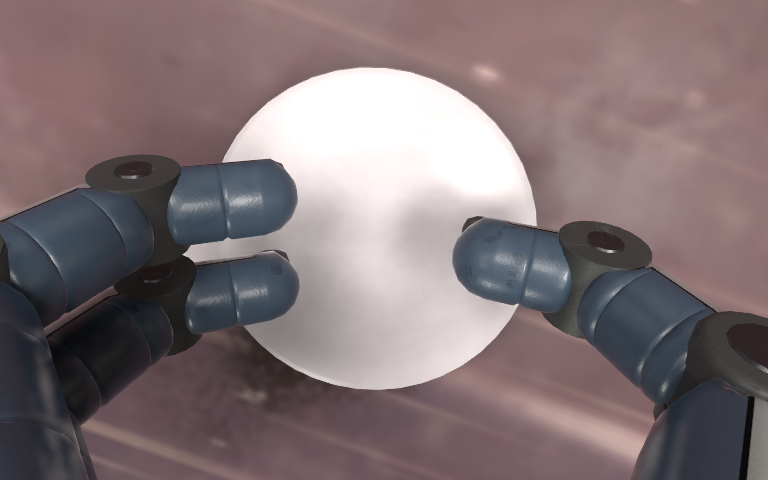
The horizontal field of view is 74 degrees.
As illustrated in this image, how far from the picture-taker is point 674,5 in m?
0.136

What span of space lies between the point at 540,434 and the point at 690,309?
9.4cm

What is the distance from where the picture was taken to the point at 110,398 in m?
0.093

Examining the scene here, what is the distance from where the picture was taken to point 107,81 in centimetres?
14.8

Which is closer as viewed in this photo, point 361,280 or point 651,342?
point 651,342

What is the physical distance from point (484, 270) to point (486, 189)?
45 mm

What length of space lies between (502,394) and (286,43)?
0.408 feet

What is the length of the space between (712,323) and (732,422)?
21 mm

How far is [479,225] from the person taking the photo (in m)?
0.109

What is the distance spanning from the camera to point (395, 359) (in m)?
0.158

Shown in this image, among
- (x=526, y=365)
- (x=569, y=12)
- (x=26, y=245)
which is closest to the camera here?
(x=26, y=245)

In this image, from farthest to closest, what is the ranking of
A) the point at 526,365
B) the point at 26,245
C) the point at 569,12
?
1. the point at 526,365
2. the point at 569,12
3. the point at 26,245

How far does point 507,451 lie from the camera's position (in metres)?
0.167

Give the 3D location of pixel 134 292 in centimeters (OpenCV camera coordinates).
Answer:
(-4.9, 1.0, 10.0)

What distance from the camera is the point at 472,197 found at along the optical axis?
0.145 metres

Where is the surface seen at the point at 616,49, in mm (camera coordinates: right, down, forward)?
(63, -52, 139)

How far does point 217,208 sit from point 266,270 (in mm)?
21

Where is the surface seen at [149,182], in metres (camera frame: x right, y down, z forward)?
(-0.041, -0.010, 0.090)

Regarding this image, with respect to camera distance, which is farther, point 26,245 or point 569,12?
point 569,12

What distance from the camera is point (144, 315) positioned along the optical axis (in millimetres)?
97

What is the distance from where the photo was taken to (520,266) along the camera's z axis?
103mm

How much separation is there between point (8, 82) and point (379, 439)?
6.17 inches

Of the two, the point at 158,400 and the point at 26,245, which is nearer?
the point at 26,245
